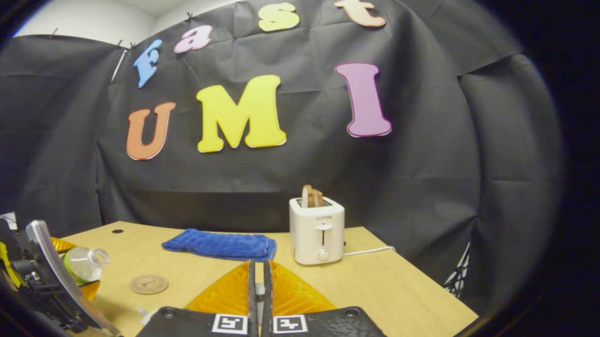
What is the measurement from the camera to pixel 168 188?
665 millimetres

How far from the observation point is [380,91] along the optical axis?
59.0 centimetres

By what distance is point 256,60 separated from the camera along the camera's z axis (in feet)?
2.282

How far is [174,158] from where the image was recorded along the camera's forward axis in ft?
2.219

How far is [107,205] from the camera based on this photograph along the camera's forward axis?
0.657 m

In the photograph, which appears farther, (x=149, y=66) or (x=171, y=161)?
(x=149, y=66)

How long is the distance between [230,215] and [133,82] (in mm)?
1016

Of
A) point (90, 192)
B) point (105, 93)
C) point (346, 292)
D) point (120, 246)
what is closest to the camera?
point (346, 292)

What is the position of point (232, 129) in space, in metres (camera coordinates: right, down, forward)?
(-0.234, -0.156, 0.672)

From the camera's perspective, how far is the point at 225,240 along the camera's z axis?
55.0 centimetres

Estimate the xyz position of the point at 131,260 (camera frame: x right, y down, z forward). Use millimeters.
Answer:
(-441, 291, 349)

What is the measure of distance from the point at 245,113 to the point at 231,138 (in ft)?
0.372

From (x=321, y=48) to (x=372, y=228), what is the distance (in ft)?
2.541

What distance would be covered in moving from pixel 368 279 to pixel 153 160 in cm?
88.1

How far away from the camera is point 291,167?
646 mm

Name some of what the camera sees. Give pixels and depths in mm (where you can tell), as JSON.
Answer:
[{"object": "white toaster", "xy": [317, 237], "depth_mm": 427}, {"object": "wooden table", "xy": [398, 299], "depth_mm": 251}, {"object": "folded blue towel", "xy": [219, 245], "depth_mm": 508}, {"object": "tilted bottle", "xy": [85, 262]}]

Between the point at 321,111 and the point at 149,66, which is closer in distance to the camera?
the point at 321,111

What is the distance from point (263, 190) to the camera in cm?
64.8
